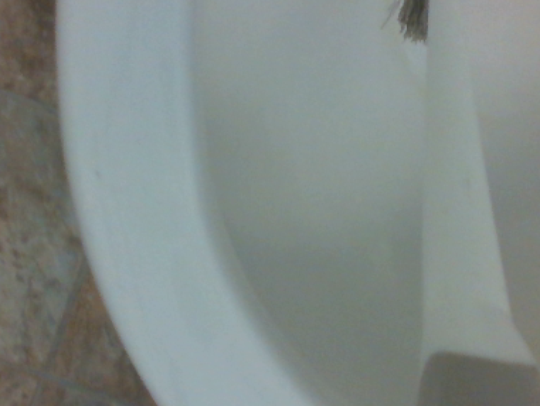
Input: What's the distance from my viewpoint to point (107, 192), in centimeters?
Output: ~26.3 cm.
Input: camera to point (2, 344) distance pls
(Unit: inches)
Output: ~25.6 in.
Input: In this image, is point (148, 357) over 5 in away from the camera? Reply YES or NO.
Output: YES.
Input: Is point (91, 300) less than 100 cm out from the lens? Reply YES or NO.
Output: YES.
